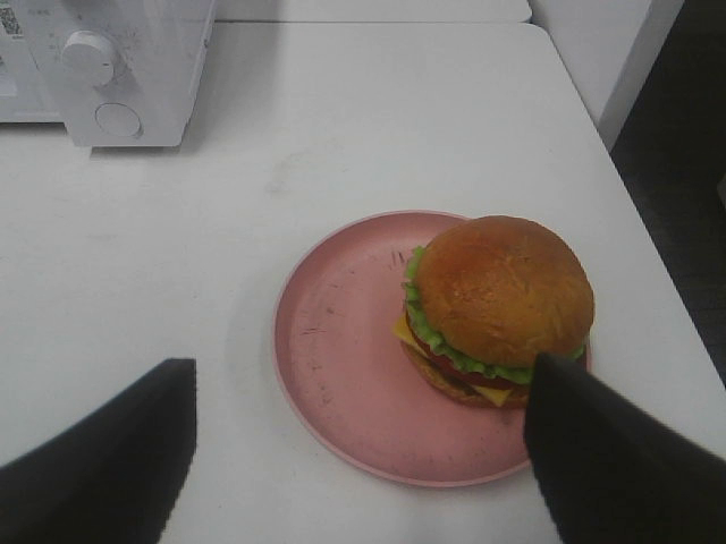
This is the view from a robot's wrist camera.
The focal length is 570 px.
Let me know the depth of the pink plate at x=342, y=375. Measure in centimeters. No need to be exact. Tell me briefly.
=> Approximately 37 cm.
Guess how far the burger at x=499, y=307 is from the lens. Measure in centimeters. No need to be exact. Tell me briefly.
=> 30 cm, roughly.
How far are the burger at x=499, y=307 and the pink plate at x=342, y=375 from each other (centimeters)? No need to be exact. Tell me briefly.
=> That's roughly 12 cm.
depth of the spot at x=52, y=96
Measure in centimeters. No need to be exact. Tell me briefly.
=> It's about 46 cm away.
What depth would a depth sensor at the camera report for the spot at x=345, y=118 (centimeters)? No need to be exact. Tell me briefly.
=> The spot at x=345, y=118 sits about 56 cm away.
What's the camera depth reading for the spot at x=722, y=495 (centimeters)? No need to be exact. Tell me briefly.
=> The camera is 7 cm from the spot at x=722, y=495.
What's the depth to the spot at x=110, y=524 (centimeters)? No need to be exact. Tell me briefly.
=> Roughly 8 cm from the viewpoint.
